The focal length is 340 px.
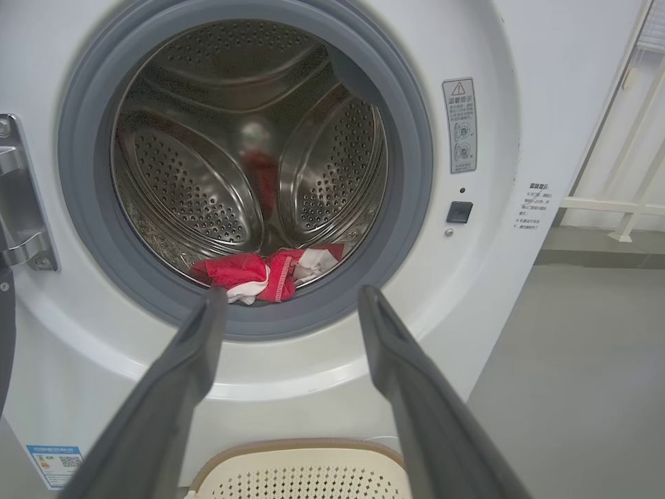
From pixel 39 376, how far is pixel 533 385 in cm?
88.9

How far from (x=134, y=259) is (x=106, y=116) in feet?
0.470

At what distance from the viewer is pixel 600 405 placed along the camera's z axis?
747 mm

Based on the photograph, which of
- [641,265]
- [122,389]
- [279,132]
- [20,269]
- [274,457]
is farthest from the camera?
[641,265]

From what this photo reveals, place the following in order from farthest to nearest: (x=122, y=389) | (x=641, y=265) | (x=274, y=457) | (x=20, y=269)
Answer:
1. (x=641, y=265)
2. (x=274, y=457)
3. (x=122, y=389)
4. (x=20, y=269)

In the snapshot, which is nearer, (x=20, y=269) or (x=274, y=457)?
(x=20, y=269)

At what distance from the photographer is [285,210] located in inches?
25.58

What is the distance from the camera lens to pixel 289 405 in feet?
1.355

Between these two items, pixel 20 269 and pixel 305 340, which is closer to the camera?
pixel 20 269

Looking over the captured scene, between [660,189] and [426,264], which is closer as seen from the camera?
[426,264]

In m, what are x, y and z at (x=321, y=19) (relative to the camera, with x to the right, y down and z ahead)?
(-0.007, -0.168, 0.236)

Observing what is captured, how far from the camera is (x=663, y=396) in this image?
78.8cm

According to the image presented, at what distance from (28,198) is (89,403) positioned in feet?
0.797

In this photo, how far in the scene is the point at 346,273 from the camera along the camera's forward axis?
0.396 metres

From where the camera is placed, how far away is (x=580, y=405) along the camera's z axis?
29.18 inches

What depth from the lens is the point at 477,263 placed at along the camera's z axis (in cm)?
36.7

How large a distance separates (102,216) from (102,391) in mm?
206

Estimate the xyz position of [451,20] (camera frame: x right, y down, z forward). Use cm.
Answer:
(9.2, -17.5, 25.7)

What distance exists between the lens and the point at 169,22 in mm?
217

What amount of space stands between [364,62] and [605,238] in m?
1.700

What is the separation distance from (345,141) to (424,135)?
0.982 ft

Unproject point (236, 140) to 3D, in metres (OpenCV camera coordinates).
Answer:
(-0.176, -0.203, 0.603)

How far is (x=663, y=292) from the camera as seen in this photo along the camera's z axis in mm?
1209
